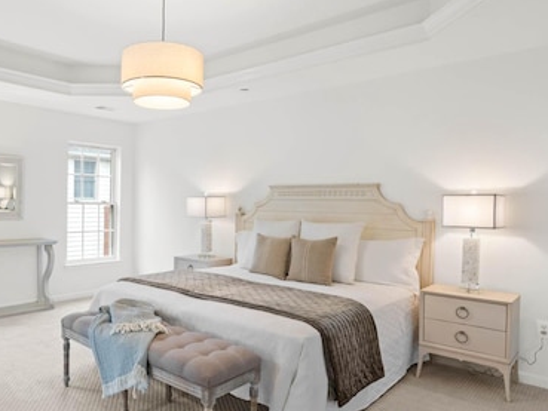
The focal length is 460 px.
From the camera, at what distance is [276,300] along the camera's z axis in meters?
3.11

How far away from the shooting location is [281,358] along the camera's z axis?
250 centimetres

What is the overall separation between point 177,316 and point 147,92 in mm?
1467

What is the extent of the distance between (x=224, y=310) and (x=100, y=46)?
2.70 meters

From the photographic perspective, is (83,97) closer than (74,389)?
No

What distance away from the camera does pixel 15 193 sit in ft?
16.2

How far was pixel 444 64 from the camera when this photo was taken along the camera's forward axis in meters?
4.04

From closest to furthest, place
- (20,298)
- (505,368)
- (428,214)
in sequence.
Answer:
1. (505,368)
2. (428,214)
3. (20,298)

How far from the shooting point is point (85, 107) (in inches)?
203

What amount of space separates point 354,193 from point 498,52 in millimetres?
1556

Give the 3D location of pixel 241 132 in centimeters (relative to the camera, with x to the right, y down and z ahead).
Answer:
(-40, -85, 533)

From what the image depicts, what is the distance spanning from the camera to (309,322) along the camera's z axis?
267 centimetres

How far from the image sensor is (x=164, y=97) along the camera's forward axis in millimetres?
2756

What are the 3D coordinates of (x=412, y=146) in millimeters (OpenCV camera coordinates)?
(1159, -515, 4239)

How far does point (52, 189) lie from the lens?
534 cm

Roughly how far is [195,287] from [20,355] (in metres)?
1.64

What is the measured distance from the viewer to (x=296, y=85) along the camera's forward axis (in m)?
4.53

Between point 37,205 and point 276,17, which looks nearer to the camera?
point 276,17

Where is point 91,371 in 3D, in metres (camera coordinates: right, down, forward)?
(-1.38, 1.26, 3.28)

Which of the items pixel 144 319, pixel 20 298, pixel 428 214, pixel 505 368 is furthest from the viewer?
pixel 20 298

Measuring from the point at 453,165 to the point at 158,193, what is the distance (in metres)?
3.67

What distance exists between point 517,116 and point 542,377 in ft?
6.26

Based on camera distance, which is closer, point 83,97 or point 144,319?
point 144,319
